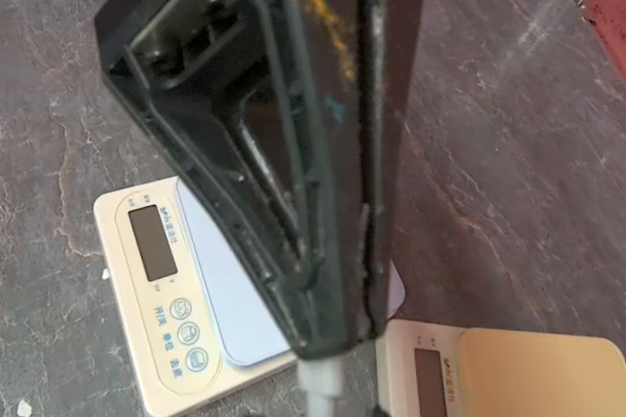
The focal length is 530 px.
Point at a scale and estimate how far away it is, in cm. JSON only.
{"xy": [206, 342], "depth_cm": 30.9}
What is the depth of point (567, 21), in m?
0.66
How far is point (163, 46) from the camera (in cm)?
11.4
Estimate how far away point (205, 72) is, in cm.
11.6
